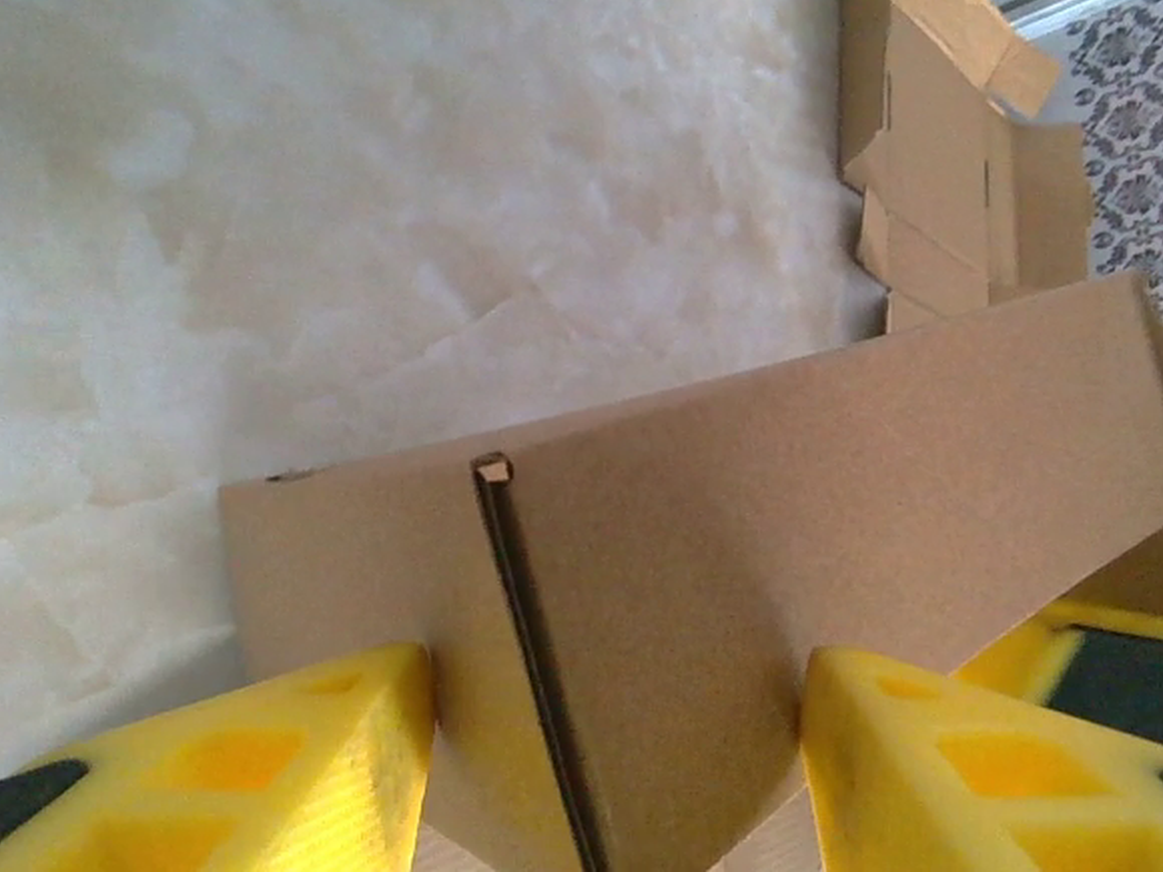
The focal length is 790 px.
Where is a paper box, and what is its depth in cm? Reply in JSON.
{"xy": [618, 576], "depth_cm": 7.8}
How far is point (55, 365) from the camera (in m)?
0.187
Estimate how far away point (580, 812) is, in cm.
7.4
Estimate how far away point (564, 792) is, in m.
0.074
